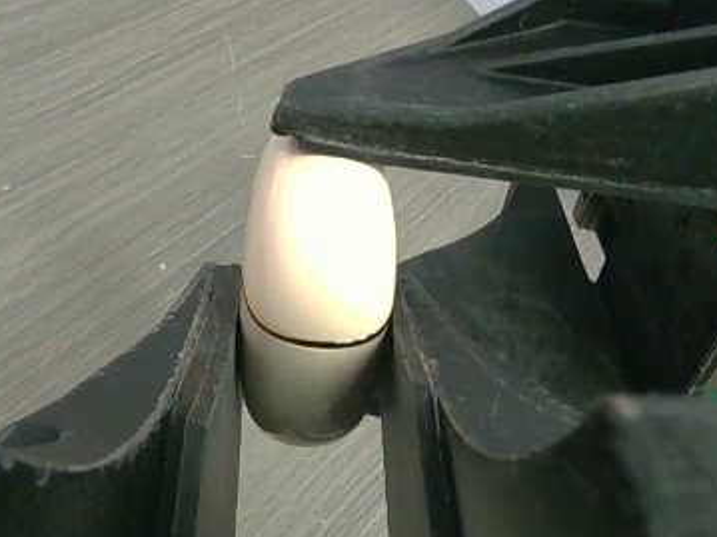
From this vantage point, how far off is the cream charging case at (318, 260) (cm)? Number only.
10.9
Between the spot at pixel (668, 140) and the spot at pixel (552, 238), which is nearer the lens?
spot at pixel (668, 140)
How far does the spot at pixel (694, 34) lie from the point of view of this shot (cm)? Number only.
12.9
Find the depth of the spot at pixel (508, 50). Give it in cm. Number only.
14.3
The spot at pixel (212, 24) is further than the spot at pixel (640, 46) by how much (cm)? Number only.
37.6
